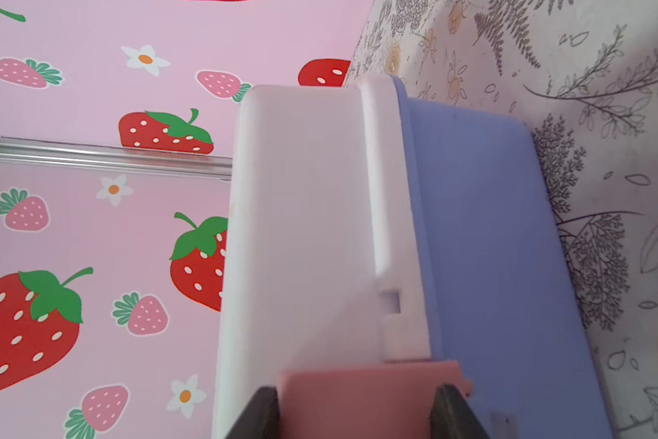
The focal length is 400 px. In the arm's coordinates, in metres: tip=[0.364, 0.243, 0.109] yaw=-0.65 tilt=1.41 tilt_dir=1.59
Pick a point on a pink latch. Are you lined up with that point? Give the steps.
Pink latch: at (355, 429)
Going straight down, the gripper lands at: (352, 411)
Offset right in the image: about 0.002 m
Offset up in the image: about -0.003 m
Image right, in the arm's axes = (cos(yaw), sin(yaw)) = (cos(-0.65), sin(-0.65)) = (0.796, -0.605)
Image up, in the arm's axes = (-sin(yaw), cos(yaw)) = (0.605, 0.796)
Move = offset right * image right + offset up * image up = 0.002 * (0.796, -0.605) + (-0.003) * (0.605, 0.796) = (0.000, -0.004) m
New position = tip + move = (0.364, 0.243) + (0.000, -0.004) = (0.364, 0.239) m
Length of the move = sqrt(0.000^2 + (-0.004)^2) = 0.004 m
Lined up (within 0.02 m)? 0.004 < 0.02, so yes
